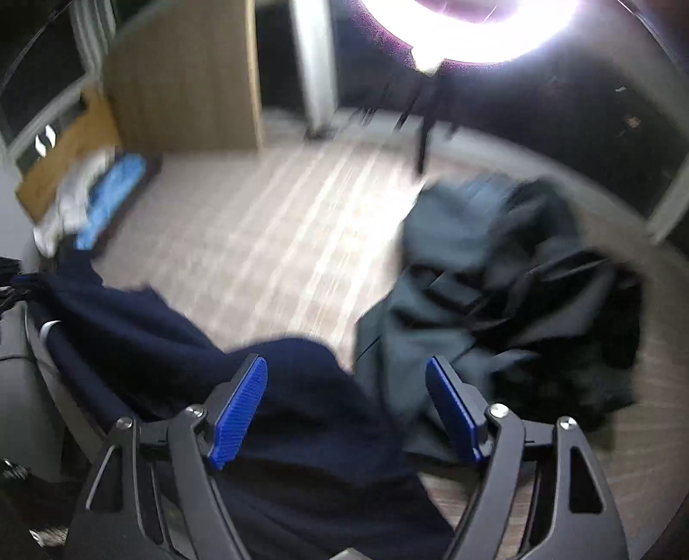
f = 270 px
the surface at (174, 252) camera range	36cm
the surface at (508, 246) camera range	22cm
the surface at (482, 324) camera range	23cm
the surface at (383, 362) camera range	24cm
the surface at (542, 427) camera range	6cm
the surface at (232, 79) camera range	32cm
